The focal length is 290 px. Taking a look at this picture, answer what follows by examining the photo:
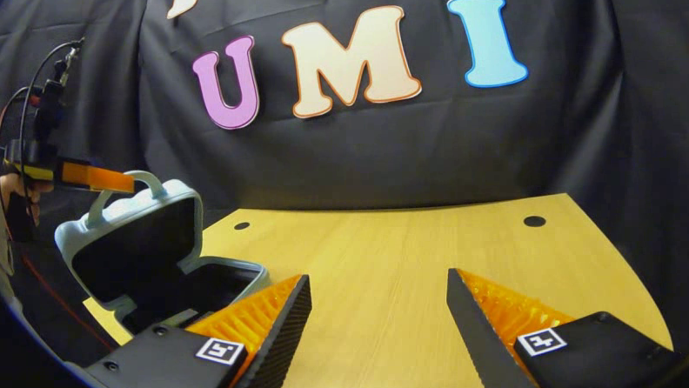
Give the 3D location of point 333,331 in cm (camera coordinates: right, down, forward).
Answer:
(-2.5, 27.0, 42.4)

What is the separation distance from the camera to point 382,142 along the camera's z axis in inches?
29.98

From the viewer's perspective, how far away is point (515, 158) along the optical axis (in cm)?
68.2

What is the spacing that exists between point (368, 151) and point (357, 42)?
36.0 centimetres

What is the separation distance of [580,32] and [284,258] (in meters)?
1.13

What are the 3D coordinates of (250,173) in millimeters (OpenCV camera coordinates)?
(-324, -71, 912)

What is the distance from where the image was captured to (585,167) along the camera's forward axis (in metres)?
0.63

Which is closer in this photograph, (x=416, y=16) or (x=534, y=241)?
(x=534, y=241)

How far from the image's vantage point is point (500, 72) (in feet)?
1.96

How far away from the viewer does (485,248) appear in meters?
0.55

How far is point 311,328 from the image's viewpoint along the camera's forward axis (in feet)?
1.43

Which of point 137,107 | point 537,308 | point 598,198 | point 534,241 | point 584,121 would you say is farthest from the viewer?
point 137,107

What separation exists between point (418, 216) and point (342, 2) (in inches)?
29.30

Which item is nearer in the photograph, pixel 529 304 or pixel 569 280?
pixel 529 304

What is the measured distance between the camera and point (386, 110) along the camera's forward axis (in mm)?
720

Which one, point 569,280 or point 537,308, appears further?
point 569,280

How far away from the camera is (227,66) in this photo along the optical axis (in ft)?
2.55

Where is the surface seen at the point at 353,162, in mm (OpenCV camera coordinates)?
(26, -105, 806)

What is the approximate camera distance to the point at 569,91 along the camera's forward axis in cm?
55.8

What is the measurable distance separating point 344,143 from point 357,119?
88 mm

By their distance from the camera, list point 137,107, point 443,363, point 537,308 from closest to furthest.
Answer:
point 537,308, point 443,363, point 137,107

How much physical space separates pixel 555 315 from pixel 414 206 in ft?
2.44

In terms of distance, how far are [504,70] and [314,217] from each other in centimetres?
74.8
